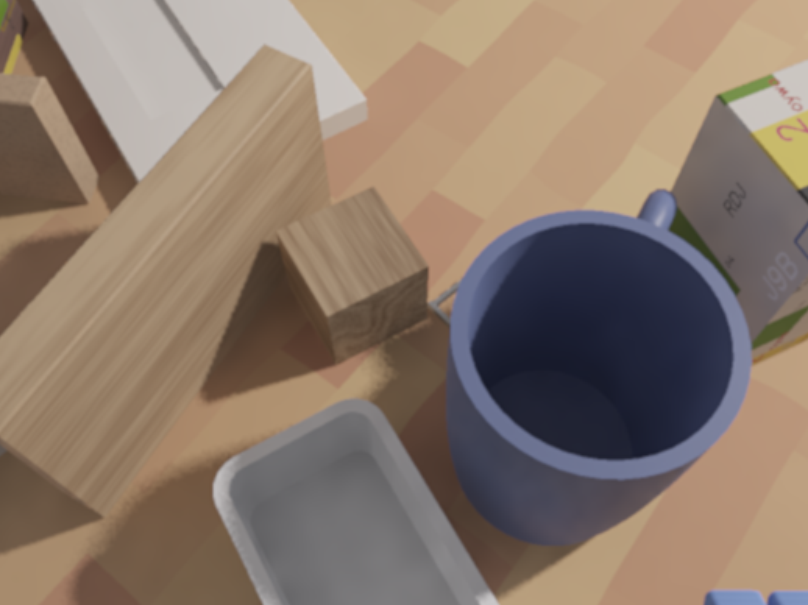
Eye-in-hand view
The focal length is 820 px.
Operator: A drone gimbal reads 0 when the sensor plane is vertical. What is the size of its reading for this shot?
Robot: 61°
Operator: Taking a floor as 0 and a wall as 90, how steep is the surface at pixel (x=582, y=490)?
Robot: 90°
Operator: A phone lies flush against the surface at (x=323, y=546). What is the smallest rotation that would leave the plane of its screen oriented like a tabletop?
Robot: 0°
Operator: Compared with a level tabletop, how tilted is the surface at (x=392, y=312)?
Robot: 90°
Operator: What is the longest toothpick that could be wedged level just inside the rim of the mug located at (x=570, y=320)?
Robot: 68 mm
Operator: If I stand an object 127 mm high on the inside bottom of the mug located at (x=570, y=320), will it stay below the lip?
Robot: No
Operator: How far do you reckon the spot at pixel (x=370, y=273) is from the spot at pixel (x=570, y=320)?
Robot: 69 mm
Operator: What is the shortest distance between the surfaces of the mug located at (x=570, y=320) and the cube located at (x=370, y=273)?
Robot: 30 mm
